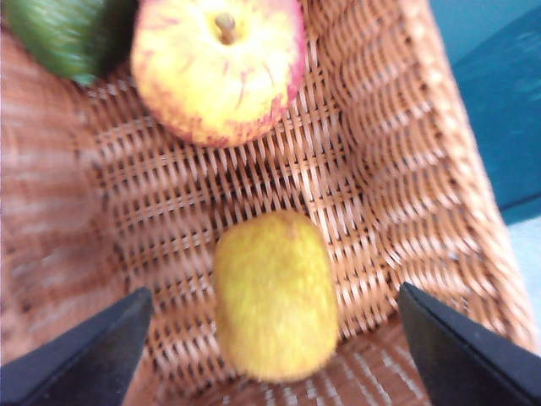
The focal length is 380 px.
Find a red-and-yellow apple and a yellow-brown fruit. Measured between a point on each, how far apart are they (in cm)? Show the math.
Red-and-yellow apple: at (217, 67), depth ≈ 13.7 cm
Yellow-brown fruit: at (271, 287), depth ≈ 15.0 cm
Offset in the image plane ≈ 8.4 cm
Depth offset = 15.0 − 13.7 = 1.3 cm
Distance = √(offset in the image plane² + depth offset²) = √(8.4² + 1.3²) = 8.5 cm
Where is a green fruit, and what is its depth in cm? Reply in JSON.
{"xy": [64, 35], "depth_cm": 15.7}
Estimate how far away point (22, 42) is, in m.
0.167
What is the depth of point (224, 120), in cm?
14.8
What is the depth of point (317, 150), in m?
0.208
